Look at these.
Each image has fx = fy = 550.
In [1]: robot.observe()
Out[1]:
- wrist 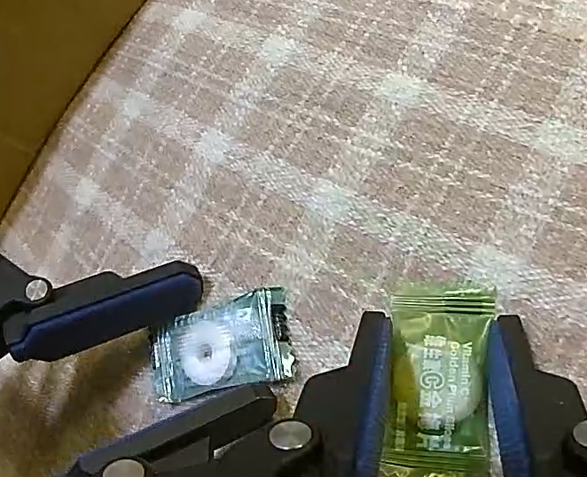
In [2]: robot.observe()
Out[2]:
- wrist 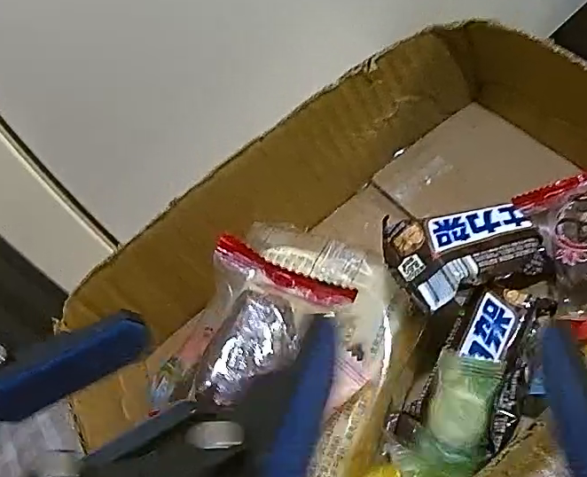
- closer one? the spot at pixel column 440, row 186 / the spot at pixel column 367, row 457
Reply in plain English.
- It looks like the spot at pixel column 367, row 457 is nearer.
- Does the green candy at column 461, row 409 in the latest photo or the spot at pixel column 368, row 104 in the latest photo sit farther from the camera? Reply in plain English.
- The spot at pixel column 368, row 104 in the latest photo is deeper.
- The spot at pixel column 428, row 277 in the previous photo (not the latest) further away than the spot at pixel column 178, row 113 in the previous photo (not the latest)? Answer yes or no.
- no
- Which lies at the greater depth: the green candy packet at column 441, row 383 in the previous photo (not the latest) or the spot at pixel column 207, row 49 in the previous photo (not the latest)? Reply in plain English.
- The spot at pixel column 207, row 49 in the previous photo (not the latest), I'd say.
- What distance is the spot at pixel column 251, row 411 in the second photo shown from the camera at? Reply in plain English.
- 91 mm from the camera.
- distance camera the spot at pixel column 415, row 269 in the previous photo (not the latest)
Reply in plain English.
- 135 mm, roughly.
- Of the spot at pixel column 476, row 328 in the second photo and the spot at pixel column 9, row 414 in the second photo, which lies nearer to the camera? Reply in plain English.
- The spot at pixel column 9, row 414 in the second photo is nearer.
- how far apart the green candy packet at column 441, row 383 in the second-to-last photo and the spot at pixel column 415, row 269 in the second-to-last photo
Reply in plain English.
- Best guess: 31 mm.
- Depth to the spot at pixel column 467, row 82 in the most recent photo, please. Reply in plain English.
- Roughly 280 mm from the viewpoint.
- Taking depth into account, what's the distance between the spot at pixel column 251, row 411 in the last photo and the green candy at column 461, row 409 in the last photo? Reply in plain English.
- 118 mm or so.
